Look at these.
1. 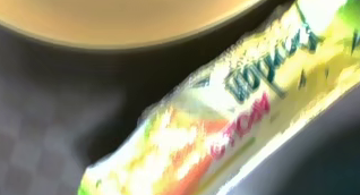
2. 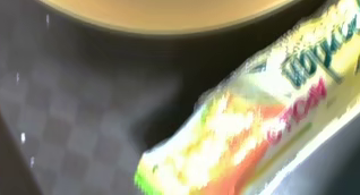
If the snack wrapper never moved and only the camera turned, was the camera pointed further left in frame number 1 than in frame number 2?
no
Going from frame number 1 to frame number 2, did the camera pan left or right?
left
